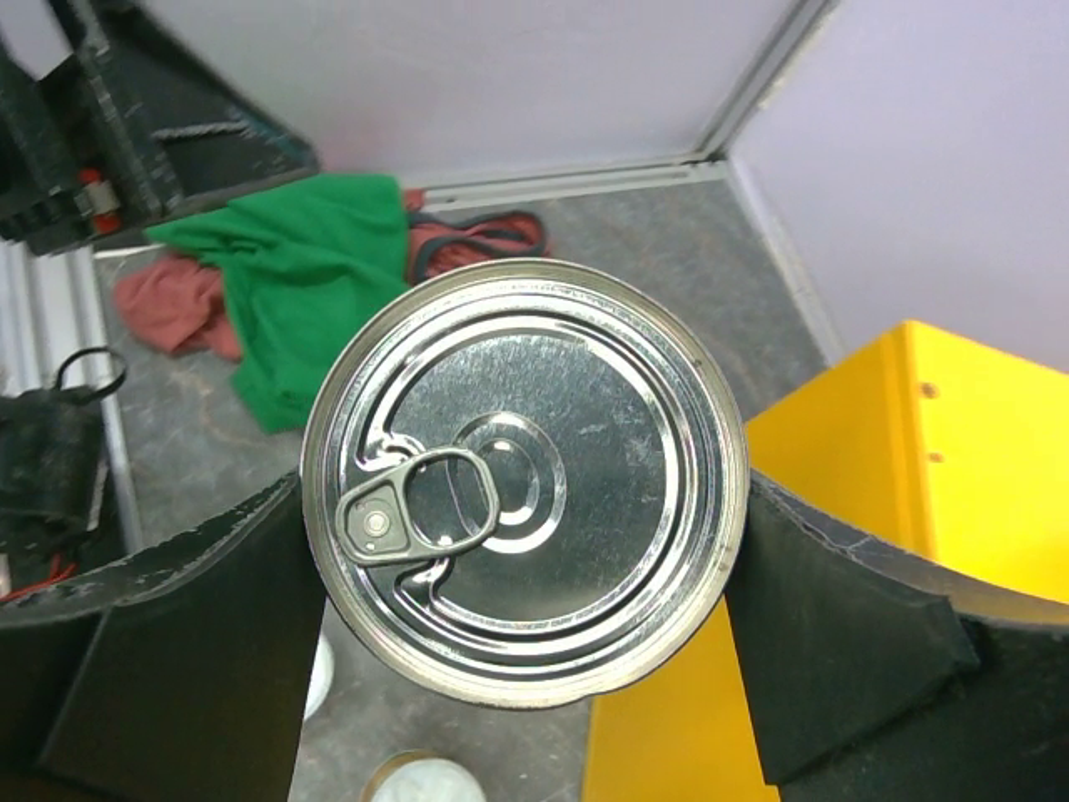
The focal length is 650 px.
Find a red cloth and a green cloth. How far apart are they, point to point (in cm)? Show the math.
Red cloth: at (169, 301), depth ≈ 52.7 cm
Green cloth: at (309, 251), depth ≈ 53.9 cm
Offset in the image plane ≈ 11.9 cm
Depth offset = 53.9 - 52.7 = 1.2 cm
Distance = √(offset in the image plane² + depth offset²) = √(11.9² + 1.2²) = 12.0 cm
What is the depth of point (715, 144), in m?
0.86
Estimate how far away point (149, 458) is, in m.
0.51
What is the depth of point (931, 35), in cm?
60.4
